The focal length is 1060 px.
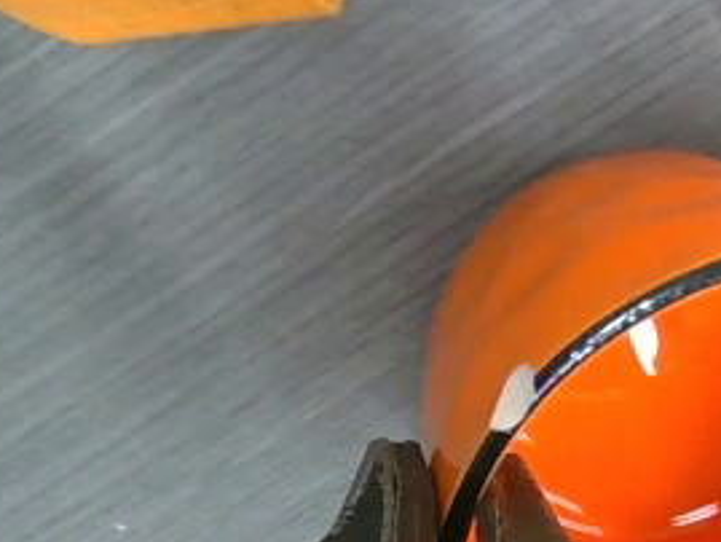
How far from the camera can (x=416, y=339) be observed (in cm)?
20.2

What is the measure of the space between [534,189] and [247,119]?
0.172 feet

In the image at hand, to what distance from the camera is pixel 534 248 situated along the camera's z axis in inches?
6.05

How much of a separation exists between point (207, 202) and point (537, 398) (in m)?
0.10

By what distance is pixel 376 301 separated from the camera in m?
0.20

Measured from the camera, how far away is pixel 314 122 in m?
0.19

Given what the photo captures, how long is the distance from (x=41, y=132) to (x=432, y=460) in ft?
0.32

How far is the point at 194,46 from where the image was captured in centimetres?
18.8

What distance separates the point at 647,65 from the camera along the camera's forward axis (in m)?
0.19

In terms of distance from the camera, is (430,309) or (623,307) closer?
(623,307)

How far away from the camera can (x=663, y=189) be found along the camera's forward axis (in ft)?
0.49

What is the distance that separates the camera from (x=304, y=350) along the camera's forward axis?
7.94 inches

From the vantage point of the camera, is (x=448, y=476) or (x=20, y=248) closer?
(x=448, y=476)

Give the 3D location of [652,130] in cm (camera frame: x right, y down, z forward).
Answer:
(5.5, -2.6, 19.5)

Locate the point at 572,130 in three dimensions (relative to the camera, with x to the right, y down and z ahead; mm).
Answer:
(39, -26, 194)

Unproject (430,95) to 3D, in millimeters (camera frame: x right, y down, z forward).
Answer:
(13, -31, 191)

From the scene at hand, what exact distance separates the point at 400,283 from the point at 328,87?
3.8 cm

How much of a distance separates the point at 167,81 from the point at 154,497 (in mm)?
79

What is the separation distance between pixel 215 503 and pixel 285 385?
2.8 cm

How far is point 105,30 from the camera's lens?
0.18m

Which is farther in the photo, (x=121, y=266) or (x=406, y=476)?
(x=121, y=266)
